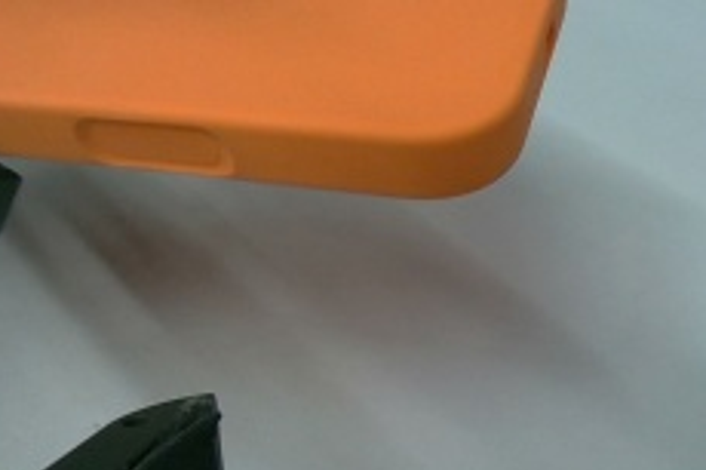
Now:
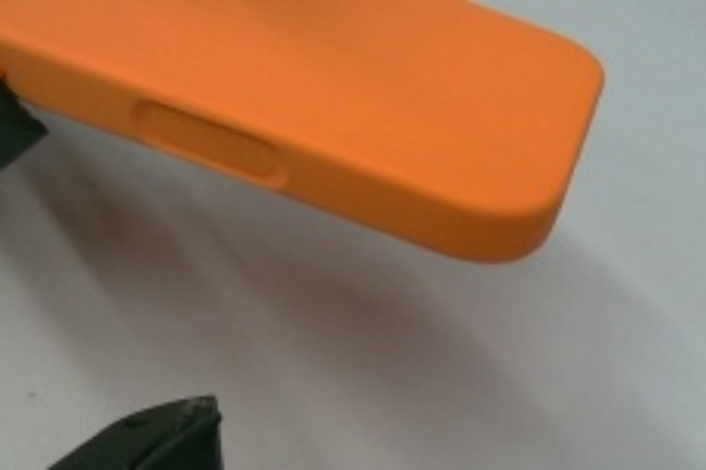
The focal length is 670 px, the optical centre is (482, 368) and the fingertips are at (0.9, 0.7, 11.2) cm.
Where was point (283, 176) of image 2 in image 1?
[230, 160]
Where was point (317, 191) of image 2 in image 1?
[262, 166]
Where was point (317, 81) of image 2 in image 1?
[252, 63]
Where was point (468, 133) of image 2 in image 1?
[409, 75]
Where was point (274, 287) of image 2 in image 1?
[304, 276]
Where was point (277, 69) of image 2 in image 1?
[212, 62]
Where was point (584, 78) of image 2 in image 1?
out of view
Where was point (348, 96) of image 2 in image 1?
[283, 70]
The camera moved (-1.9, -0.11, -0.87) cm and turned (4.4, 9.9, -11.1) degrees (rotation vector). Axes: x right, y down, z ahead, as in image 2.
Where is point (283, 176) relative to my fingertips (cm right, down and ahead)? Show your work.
In image 1: (230, 160)
Lens distortion: small
Without the rotation = (230, 160) rotated by (-4.4, -9.9, 11.1) degrees = (140, 143)
Disparity in x = 140 - 283 = -143 px
Pixels from centre = 140 - 482 = -342 px
Depth = (focal length · move right - pixels from centre · move ahead) / disparity = (670 · (-1.9) - (-342) · (-0.87)) / (-143) = (-1273 - 297.54) / (-143) = -1570.54 / (-143) = 11.0 cm
Right of the camera = (x - centre x) · depth / focal length = (283 - 482) · 11.0 / 670 = -3.3 cm
Down from the camera = (y - centre y) · depth / focal length = (176 - 368) · 11.0 / 670 = -3.2 cm
From the fingertips = (right, down, depth) - fingertips = (-3.3, -3.2, 11.0) - (0.9, 0.7, 11.2) = (-4.2, -3.9, -0.2) cm
Between the fingers? no
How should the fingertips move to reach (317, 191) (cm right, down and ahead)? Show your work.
In image 1: (262, 166)
Lens distortion: small
Without the rotation = (262, 166) rotated by (-4.4, -9.9, 11.1) degrees = (174, 157)
Disparity in x = 174 - 317 = -143 px
Pixels from centre = 174 - 482 = -308 px
Depth = (focal length · move right - pixels from centre · move ahead) / disparity = (670 · (-1.9) - (-308) · (-0.87)) / (-143) = (-1273 - 267.96) / (-143) = -1540.96 / (-143) = 10.8 cm
Right of the camera = (x - centre x) · depth / focal length = (317 - 482) · 10.8 / 670 = -2.7 cm
Down from the camera = (y - centre y) · depth / focal length = (191 - 368) · 10.8 / 670 = -2.9 cm
From the fingertips = (right, down, depth) - fingertips = (-2.7, -2.9, 10.8) - (0.9, 0.7, 11.2) = (-3.6, -3.6, -0.4) cm
Between the fingers? no
